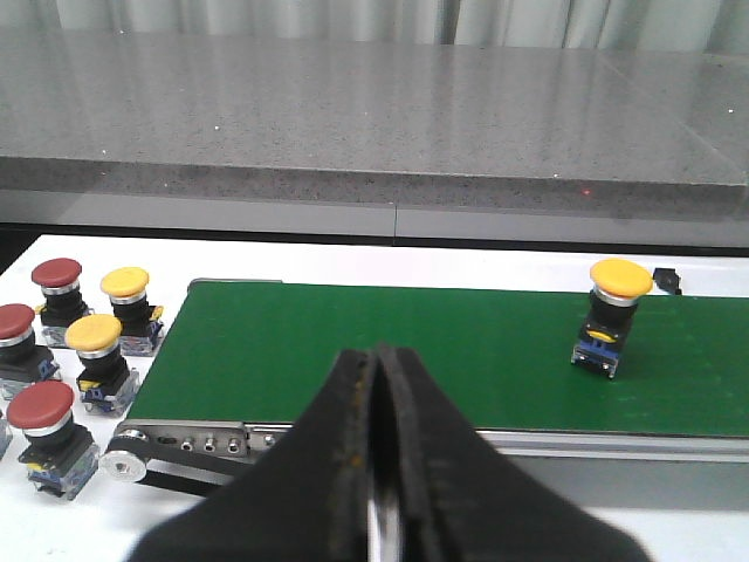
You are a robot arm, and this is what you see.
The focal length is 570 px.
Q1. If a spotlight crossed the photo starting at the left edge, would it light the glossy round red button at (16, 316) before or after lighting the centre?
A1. before

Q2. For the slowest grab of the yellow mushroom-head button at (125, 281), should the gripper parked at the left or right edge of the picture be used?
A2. right

